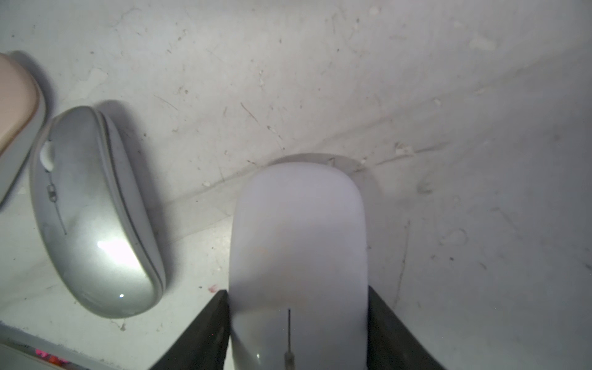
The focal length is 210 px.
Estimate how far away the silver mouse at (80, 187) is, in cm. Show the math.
Real span ≈ 10.3 cm
Opposite edges: (56, 117), (126, 317)
Span in pixels = √((126 − 56)² + (317 − 117)²) = 212 px
Depth = focal length × real span ÷ span in pixels = 210 × 10.3 ÷ 212 = 10.2 cm
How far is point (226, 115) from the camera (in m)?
0.105
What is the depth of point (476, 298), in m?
0.089
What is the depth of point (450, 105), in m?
0.085
